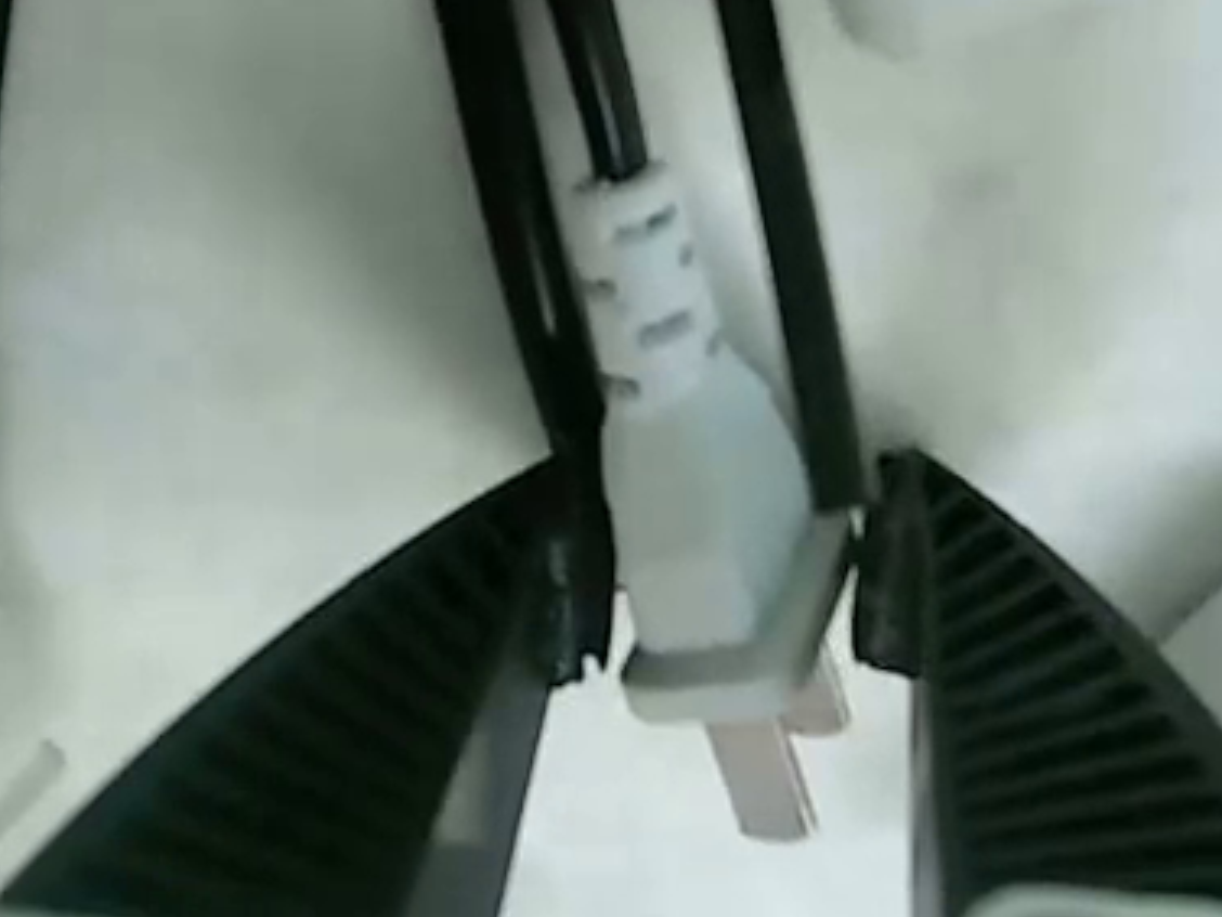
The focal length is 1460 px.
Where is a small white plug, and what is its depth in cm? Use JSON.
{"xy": [732, 577], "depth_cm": 10.2}
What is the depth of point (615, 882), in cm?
14.6
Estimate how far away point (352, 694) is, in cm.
9.8
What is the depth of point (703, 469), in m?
0.10
